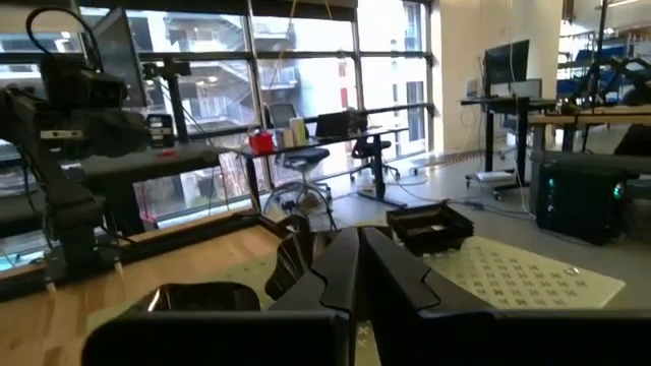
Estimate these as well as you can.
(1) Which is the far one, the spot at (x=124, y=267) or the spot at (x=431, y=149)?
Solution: the spot at (x=431, y=149)
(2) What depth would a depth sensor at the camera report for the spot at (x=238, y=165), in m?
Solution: 3.65 metres
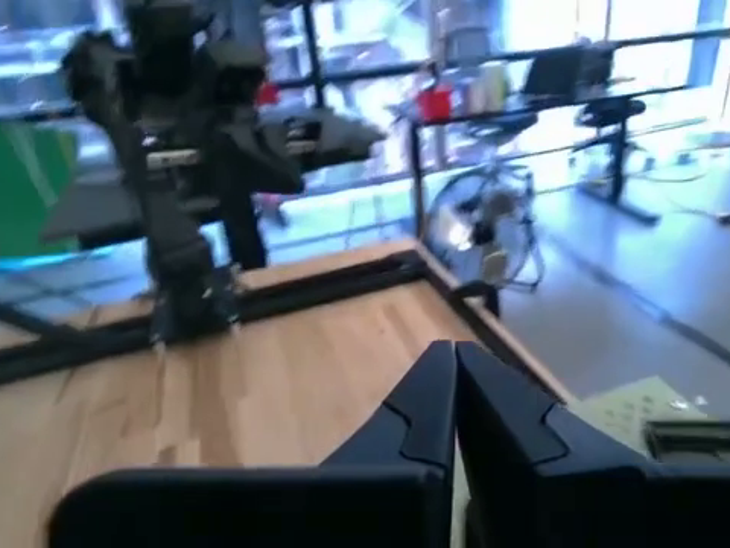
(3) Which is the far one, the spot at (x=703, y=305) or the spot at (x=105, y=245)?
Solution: the spot at (x=703, y=305)
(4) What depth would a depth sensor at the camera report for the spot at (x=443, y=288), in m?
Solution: 0.77 metres
